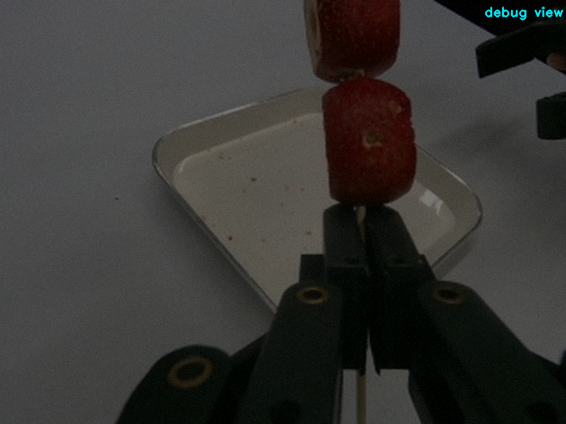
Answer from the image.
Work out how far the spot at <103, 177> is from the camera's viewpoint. 8.5 inches
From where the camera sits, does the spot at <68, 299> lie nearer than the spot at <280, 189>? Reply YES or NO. YES
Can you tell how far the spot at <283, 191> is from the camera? 8.9 inches
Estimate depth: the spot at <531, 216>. 9.8 inches
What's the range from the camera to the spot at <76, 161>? 8.7 inches
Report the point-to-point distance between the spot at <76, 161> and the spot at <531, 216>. 11.3 inches
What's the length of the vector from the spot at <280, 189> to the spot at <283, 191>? 0.1 inches
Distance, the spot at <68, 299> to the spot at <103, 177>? 2.9 inches
